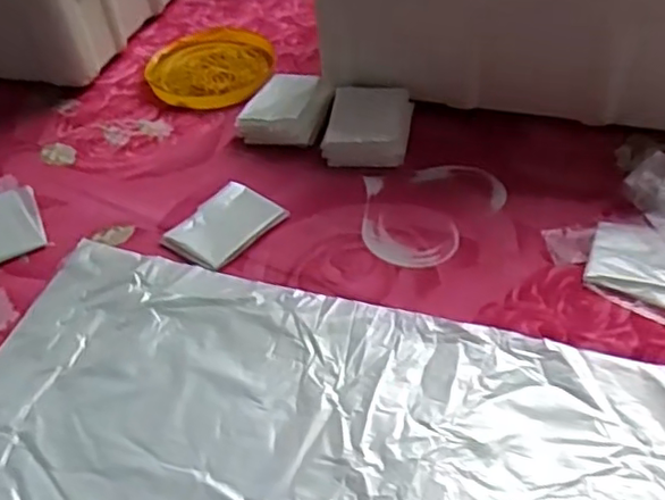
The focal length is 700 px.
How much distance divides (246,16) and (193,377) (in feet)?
1.611

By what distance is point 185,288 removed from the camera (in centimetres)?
51.9

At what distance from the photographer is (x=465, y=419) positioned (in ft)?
1.386

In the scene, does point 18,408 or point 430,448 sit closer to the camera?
point 430,448

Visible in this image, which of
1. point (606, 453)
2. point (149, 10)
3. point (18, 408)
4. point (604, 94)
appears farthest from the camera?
point (149, 10)

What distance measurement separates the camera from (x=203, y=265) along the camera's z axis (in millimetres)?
530

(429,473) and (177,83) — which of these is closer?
(429,473)

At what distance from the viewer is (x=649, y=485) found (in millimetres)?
383

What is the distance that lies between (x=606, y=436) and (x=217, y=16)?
0.627 meters

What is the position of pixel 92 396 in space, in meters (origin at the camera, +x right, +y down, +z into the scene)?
(-0.156, 0.095, 0.454)

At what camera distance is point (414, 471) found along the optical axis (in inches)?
15.82

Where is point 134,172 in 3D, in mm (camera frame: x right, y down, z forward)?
(-176, -69, 619)

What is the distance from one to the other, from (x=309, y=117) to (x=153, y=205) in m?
0.156

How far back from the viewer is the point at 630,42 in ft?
1.792

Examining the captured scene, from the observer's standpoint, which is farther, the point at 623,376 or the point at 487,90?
the point at 487,90

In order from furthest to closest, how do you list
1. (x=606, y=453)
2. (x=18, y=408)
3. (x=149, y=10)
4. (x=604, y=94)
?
(x=149, y=10) > (x=604, y=94) > (x=18, y=408) > (x=606, y=453)

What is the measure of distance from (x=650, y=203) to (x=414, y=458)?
272 millimetres

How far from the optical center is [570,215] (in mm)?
538

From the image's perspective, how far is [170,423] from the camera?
437mm

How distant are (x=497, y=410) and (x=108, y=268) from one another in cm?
30.2

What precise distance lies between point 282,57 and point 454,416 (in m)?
0.459

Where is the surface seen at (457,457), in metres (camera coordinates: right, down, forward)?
(0.073, 0.121, 0.406)

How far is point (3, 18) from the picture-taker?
686mm
